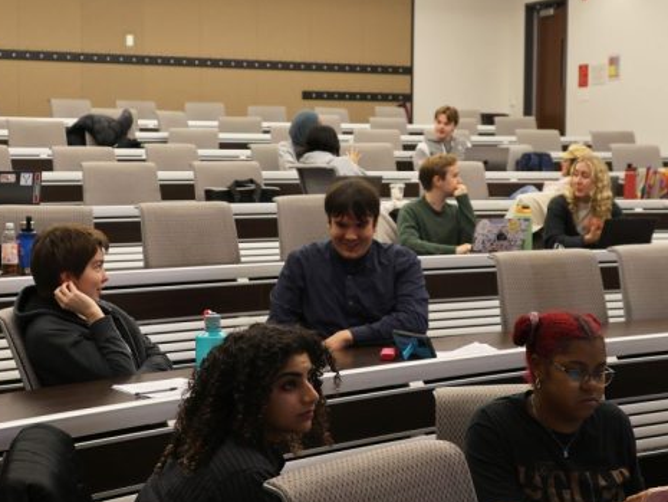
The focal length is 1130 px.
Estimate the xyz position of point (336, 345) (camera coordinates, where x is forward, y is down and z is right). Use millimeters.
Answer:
(3851, 320, 12)

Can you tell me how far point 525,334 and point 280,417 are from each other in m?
0.63

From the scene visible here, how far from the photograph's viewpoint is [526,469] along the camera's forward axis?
248cm

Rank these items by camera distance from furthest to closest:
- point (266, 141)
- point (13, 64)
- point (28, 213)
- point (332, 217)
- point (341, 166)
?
point (13, 64)
point (266, 141)
point (341, 166)
point (28, 213)
point (332, 217)

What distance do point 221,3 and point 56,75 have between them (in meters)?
2.59

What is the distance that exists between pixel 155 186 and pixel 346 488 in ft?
17.3

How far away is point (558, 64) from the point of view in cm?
1668

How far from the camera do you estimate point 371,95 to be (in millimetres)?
17340

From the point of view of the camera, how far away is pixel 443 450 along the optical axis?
1991 mm

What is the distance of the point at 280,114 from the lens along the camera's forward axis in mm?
14462

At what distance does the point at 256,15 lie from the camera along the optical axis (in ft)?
54.7

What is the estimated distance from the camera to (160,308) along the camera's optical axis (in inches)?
189

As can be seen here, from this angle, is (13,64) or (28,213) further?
(13,64)

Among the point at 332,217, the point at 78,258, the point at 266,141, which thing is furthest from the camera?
the point at 266,141

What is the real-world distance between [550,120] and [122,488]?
14.7 meters

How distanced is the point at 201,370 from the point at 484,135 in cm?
1106

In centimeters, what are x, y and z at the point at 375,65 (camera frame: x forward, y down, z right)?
(1740, -287, 65)

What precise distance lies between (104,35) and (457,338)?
12.8 meters

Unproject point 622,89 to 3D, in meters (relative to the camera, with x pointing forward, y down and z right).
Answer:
(14.97, -2.16, 3.87)

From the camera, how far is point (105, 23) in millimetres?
15909

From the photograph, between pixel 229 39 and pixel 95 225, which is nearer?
pixel 95 225

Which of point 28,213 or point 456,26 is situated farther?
point 456,26

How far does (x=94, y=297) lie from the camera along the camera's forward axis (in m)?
3.45
